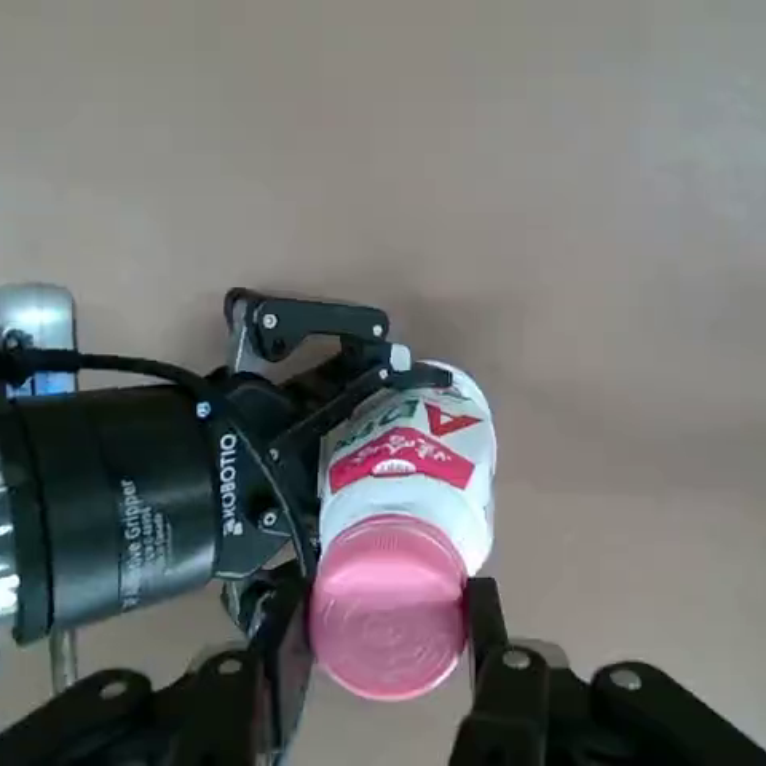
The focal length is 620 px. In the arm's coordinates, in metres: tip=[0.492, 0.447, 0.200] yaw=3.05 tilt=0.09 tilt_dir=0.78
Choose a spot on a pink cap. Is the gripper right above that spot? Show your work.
Pink cap: pixel (388, 627)
Going straight down, the gripper lands at: (392, 602)
Gap right in the picture: about 0.000 m
Gap up in the picture: about -0.001 m
Picture right, in the arm's axes = (cos(yaw), sin(yaw)) = (cos(3.05), sin(3.05)) = (-0.996, 0.091)
Picture up, in the arm's axes = (-sin(yaw), cos(yaw)) = (-0.091, -0.996)
Move = gap right * picture right + gap up * picture up = 0.000 * (-0.996, 0.091) + (-0.001) * (-0.091, -0.996) = (0.000, 0.001) m
Target = tip + move = (0.492, 0.447) + (0.000, 0.001) = (0.492, 0.448) m
Length of the move = sqrt(0.000^2 + 0.001^2) = 0.001 m
Lined up (within 0.02 m)? 0.001 < 0.02, so yes
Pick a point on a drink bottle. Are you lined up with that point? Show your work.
Drink bottle: pixel (410, 449)
Going straight down, the gripper lands at: (392, 602)
Gap right in the picture: about 0.002 m
Gap up in the picture: about 0.026 m
Picture right, in the arm's axes = (cos(yaw), sin(yaw)) = (cos(3.05), sin(3.05)) = (-0.996, 0.091)
Picture up, in the arm's axes = (-sin(yaw), cos(yaw)) = (-0.091, -0.996)
Move = gap right * picture right + gap up * picture up = 0.002 * (-0.996, 0.091) + 0.026 * (-0.091, -0.996) = (-0.004, -0.026) m
Target = tip + move = (0.492, 0.447) + (-0.004, -0.026) = (0.488, 0.421) m
Length of the move = sqrt((-0.004)^2 + (-0.026)^2) = 0.026 m
Lined up (within 0.02 m)? 0.026 >= 0.02, so no
